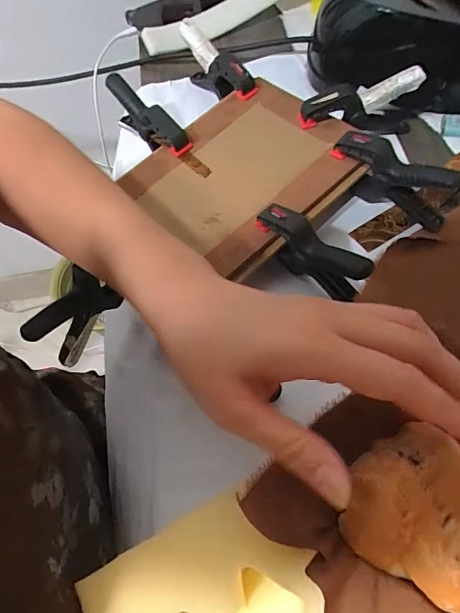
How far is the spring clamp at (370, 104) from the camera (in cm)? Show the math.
Endpoints: (298, 113), (425, 80)
Real size ≈ 12.3 cm
Size in the image = √((425 - 298)² + (113 - 80)²) = 131 px
Focal length ≈ 420 px
Depth = focal length · real size / size in the image = 420 · 12.3 / 131 = 39.4 cm
